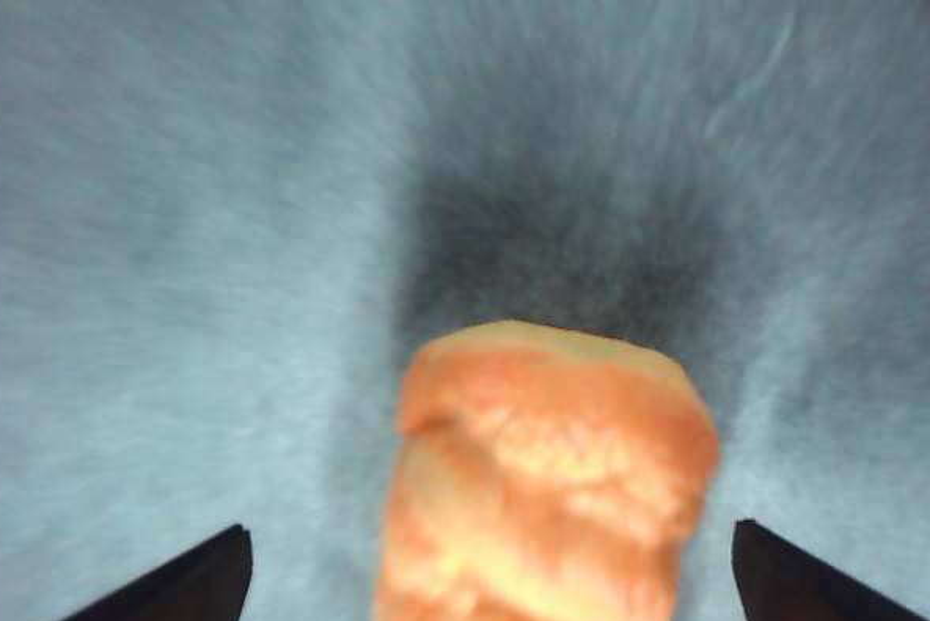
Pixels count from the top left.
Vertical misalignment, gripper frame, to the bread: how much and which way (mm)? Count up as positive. +12
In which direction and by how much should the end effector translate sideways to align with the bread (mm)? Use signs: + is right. +5
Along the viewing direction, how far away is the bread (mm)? 104
